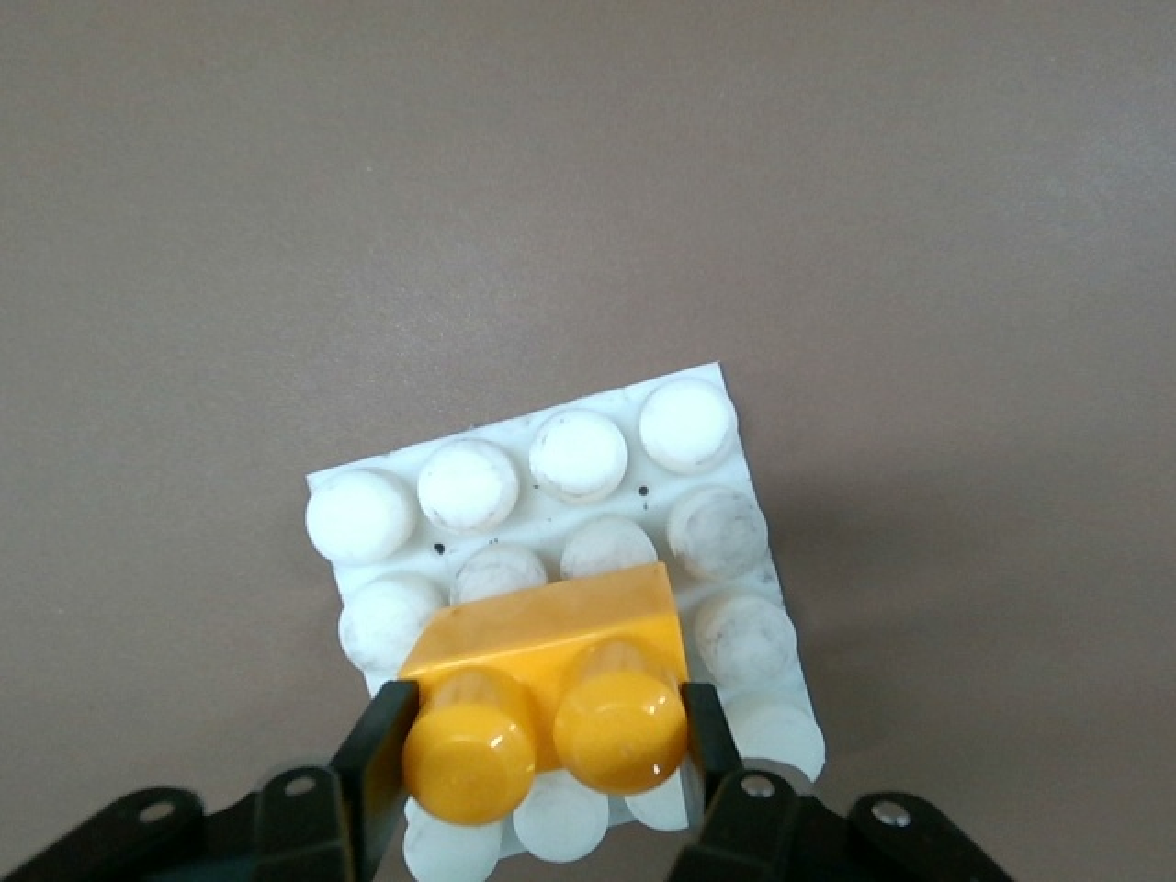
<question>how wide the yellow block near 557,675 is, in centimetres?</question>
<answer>around 5.6 centimetres</answer>
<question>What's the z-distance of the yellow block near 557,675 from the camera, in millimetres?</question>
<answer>around 149 millimetres</answer>
